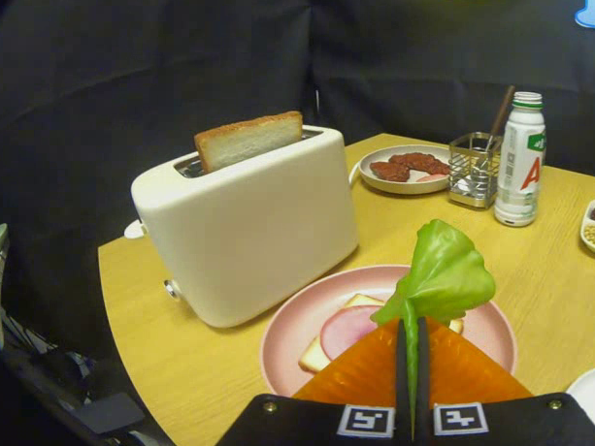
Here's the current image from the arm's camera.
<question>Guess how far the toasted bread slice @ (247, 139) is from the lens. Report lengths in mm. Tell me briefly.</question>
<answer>Maybe 279 mm.</answer>
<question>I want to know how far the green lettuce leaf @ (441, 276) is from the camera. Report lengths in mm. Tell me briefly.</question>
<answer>Roughly 136 mm.</answer>
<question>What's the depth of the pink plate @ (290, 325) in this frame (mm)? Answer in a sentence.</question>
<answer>It's roughly 306 mm from the lens.</answer>
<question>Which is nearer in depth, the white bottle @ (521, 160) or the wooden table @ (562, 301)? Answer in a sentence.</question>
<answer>That would be the wooden table.</answer>
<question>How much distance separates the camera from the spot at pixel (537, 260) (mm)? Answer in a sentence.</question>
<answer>It's about 300 mm away.</answer>
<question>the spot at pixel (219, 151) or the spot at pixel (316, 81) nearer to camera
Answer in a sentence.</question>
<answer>The nearer one is the spot at pixel (219, 151).</answer>
